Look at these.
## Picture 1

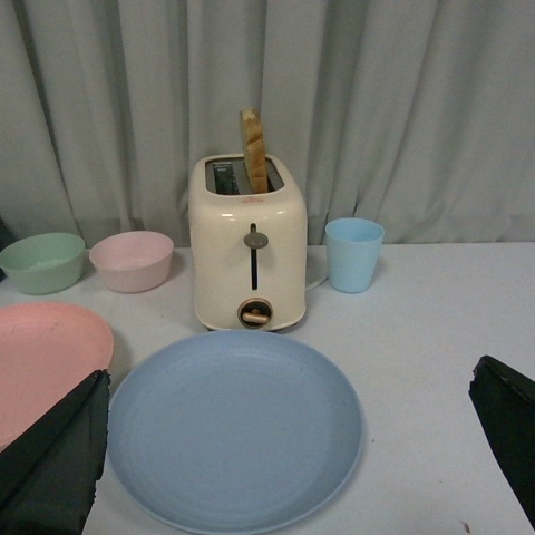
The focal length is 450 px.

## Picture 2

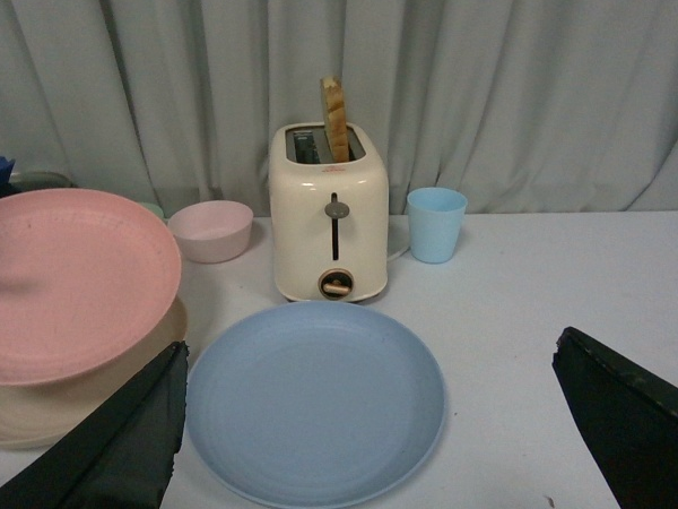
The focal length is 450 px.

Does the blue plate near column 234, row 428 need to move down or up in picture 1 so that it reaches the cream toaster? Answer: up
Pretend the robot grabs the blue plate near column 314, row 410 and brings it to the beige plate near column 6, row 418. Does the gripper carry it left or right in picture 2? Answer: left
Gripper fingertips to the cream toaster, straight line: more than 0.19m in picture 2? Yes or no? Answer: yes
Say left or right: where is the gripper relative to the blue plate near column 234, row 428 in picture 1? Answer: right
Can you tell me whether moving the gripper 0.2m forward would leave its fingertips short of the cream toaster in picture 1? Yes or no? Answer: yes
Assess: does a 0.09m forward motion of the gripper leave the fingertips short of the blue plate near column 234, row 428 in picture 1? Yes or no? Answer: yes
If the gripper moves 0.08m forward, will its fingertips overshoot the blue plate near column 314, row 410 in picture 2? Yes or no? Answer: no
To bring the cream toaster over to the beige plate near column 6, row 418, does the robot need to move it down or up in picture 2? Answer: down
